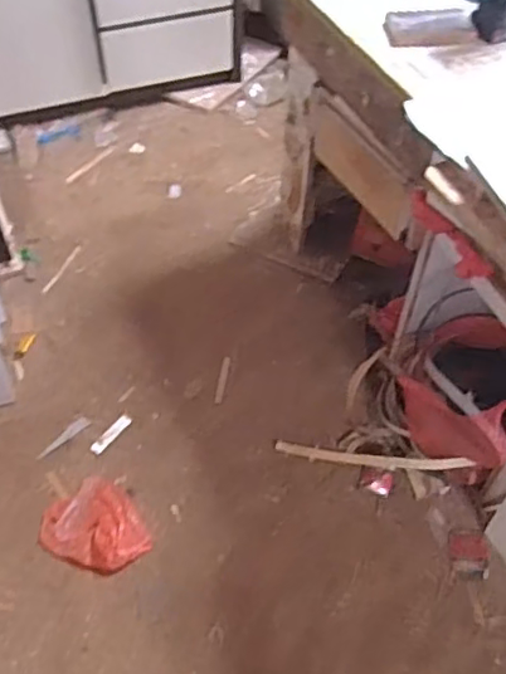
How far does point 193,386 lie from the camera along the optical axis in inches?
77.54

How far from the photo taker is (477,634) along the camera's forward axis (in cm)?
148.9

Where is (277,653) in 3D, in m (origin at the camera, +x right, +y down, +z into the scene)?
(0.054, 0.695, 1.466)

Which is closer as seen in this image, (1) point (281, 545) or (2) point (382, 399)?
(1) point (281, 545)

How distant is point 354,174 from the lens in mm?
1799

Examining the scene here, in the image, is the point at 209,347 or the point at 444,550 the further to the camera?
the point at 209,347

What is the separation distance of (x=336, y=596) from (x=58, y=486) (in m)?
0.75

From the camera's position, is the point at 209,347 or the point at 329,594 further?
the point at 209,347

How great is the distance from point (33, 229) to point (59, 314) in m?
0.56

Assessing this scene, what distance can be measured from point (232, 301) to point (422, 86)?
3.445ft

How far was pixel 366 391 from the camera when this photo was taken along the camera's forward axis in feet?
6.10

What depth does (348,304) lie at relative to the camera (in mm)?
2195

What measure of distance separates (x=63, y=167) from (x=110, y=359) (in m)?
1.03

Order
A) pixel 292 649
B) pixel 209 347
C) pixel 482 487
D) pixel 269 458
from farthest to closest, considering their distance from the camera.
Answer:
pixel 209 347
pixel 269 458
pixel 482 487
pixel 292 649

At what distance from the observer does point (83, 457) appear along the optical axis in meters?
1.80

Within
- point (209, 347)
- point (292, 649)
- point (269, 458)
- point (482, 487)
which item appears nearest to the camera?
point (292, 649)

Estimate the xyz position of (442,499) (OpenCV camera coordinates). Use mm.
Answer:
(468, 403, 1691)

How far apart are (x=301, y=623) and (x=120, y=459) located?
63.0 centimetres

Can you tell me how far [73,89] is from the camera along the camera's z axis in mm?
2773

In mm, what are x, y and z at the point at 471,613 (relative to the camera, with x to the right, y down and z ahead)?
(496, 626, 1523)

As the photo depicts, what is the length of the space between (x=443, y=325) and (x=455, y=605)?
0.65 meters

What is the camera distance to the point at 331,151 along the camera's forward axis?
189.4 centimetres

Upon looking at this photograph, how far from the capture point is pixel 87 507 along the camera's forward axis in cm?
169.7
